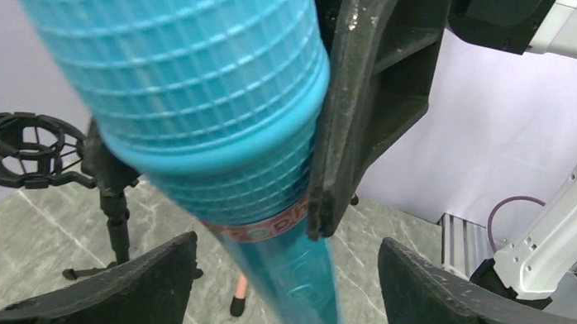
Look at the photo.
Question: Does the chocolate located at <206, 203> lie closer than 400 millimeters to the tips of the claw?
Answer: There isn't a chocolate in this view.

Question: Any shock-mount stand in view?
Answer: yes

